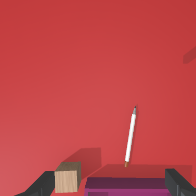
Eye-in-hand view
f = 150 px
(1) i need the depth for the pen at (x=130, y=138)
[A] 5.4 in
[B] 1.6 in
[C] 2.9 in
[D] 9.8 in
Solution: D
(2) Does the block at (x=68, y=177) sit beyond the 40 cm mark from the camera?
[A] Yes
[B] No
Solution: B
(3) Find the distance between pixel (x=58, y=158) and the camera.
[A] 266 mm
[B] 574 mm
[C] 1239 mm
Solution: A
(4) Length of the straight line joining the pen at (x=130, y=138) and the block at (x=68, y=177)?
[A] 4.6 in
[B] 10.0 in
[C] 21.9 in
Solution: A
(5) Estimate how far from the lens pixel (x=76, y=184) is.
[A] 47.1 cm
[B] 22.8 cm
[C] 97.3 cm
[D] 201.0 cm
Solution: B
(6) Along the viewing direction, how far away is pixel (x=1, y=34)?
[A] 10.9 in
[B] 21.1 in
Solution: A
